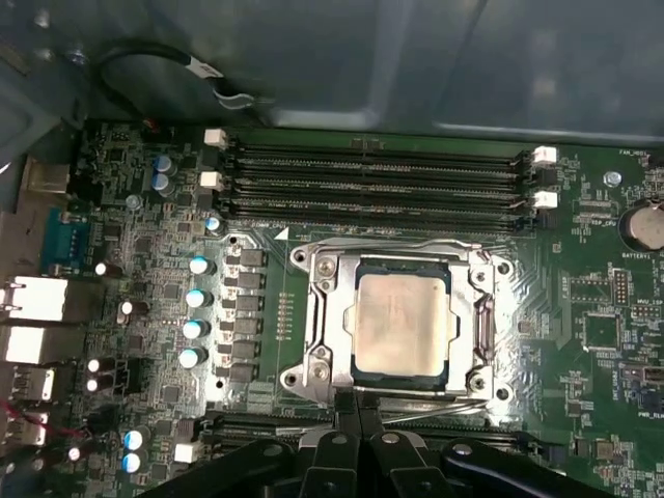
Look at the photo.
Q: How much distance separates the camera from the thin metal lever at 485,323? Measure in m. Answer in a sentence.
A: Measured from the camera, the thin metal lever at 485,323 is 0.181 meters away.
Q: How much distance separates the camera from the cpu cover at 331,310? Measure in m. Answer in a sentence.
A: Measured from the camera, the cpu cover at 331,310 is 0.183 meters away.
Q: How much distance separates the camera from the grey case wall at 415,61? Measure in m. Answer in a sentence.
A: Measured from the camera, the grey case wall at 415,61 is 0.148 meters away.
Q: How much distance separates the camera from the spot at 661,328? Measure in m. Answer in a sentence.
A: Measured from the camera, the spot at 661,328 is 0.185 meters away.
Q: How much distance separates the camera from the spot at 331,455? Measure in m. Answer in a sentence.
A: Measured from the camera, the spot at 331,455 is 0.103 meters away.
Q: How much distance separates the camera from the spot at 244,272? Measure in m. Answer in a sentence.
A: Measured from the camera, the spot at 244,272 is 0.188 meters away.
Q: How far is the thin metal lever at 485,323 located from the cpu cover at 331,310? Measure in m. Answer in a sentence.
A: A straight line from the thin metal lever at 485,323 to the cpu cover at 331,310 would be 0.068 meters long.
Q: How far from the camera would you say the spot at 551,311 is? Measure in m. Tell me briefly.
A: The spot at 551,311 is at a depth of 0.187 meters.
